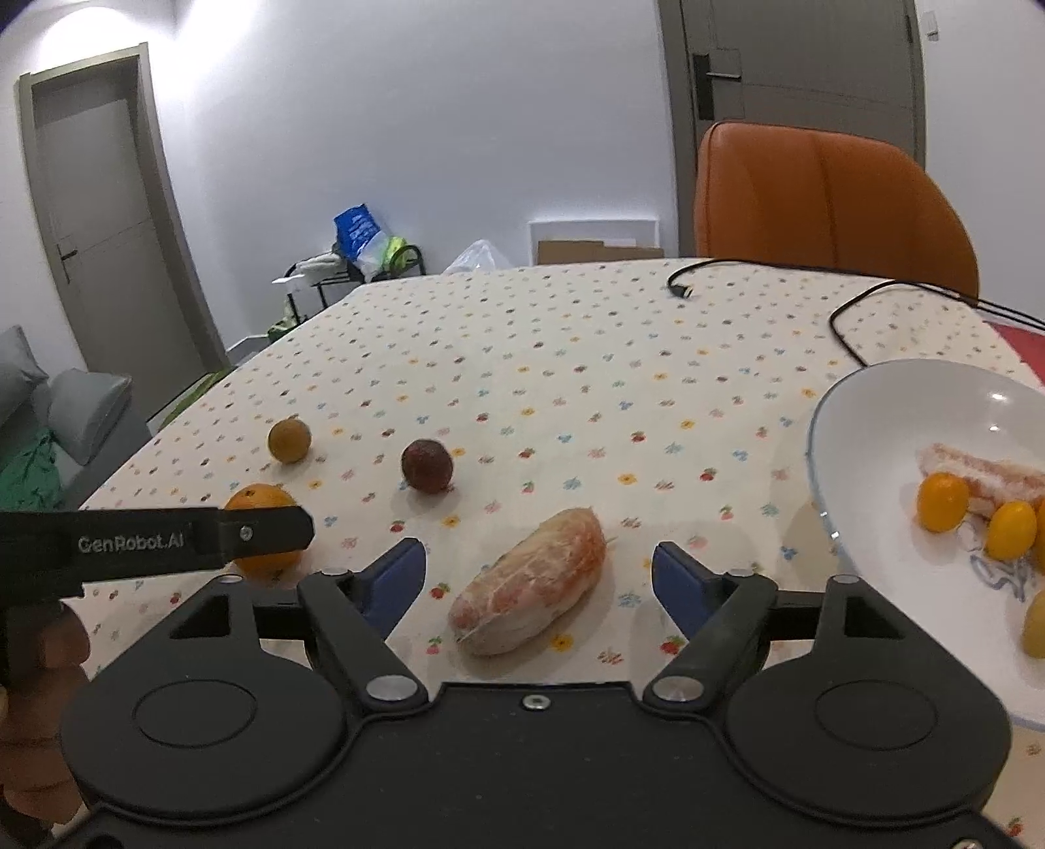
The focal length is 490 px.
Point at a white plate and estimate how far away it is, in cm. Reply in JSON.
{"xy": [868, 428], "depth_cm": 18.5}
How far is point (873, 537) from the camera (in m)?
0.156
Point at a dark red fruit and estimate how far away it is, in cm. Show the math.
Pixel: (426, 461)
Edge pixels: (427, 439), (427, 493)
Apparent size = 493 - 439 = 54 px
Physical size: about 2.5 cm
Distance = focal length * physical size / apparent size = 490 * 2.5 / 54 = 22.7 cm
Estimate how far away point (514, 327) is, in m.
0.378
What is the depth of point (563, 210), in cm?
160.1
